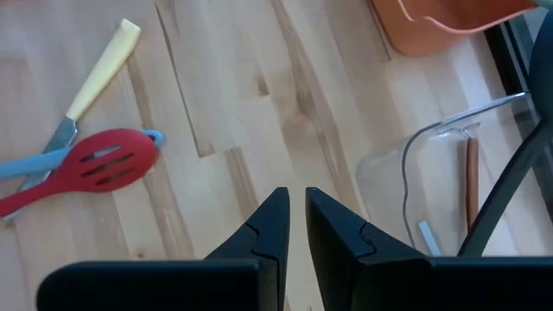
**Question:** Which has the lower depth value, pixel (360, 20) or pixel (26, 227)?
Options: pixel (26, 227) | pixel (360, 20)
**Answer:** pixel (26, 227)

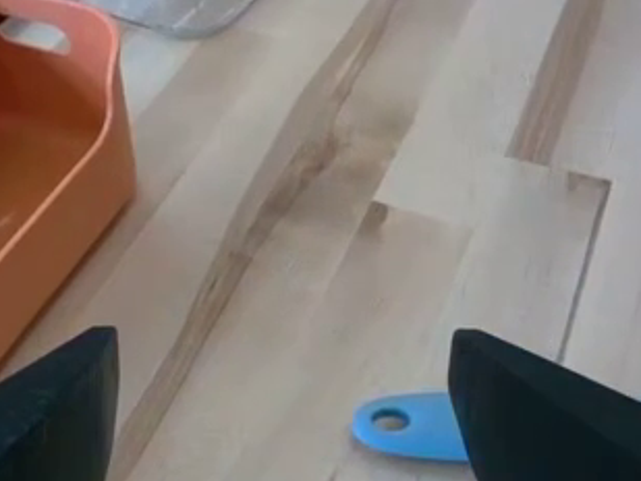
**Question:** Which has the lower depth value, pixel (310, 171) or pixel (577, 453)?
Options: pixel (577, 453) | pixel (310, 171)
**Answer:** pixel (577, 453)

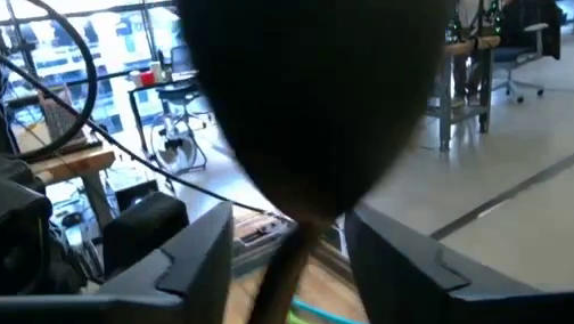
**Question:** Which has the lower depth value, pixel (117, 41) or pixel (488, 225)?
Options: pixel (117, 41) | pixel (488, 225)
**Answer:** pixel (488, 225)

